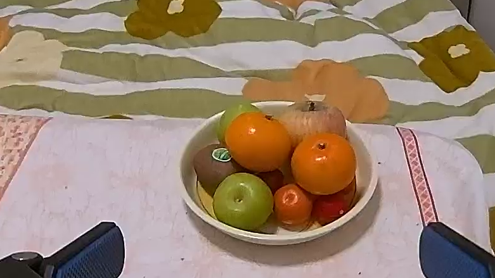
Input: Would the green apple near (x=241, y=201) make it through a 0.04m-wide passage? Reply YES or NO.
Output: NO
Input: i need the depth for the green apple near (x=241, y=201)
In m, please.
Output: Estimated at 0.403m.
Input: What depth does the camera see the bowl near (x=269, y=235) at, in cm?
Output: Depth: 39.1cm.
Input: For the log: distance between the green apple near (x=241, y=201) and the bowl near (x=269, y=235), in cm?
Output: Roughly 3.8cm.
